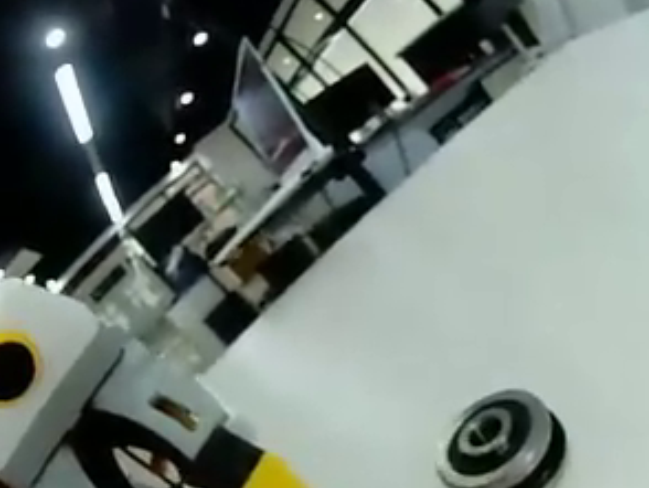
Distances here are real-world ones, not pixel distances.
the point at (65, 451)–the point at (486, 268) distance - 25.6 centimeters
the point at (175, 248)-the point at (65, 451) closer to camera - The point at (65, 451)
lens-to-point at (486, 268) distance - 28.6 centimeters
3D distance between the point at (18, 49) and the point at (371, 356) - 304.8 centimeters
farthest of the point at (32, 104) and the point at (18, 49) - The point at (32, 104)
